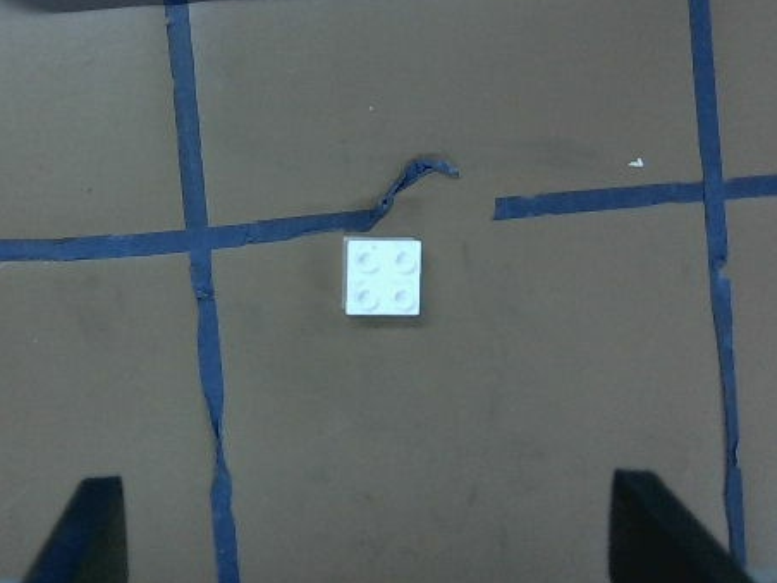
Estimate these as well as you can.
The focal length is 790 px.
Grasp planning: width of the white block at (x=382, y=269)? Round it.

Close to 3 cm.

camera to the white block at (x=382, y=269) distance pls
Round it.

I'd say 34 cm.

